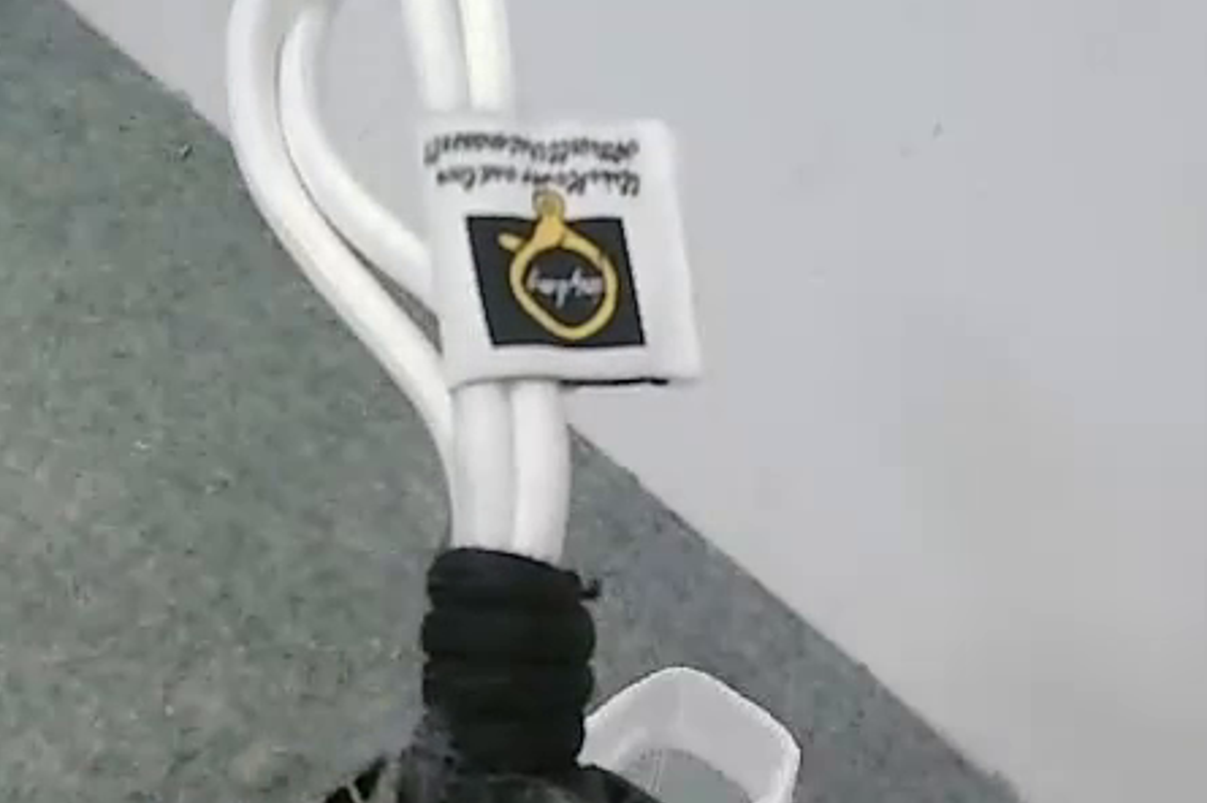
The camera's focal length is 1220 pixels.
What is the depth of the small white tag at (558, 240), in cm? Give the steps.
Actual span ≈ 2.6 cm
Edge pixels: (552, 122), (567, 382)
Apparent span = √((567 - 552)² + (382 - 122)²) = 260 px
Distance = focal length · actual span / apparent span = 1220 · 2.6 / 260 = 12.2 cm
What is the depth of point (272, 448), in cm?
49.3
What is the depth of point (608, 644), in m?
0.494
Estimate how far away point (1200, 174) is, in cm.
36.3
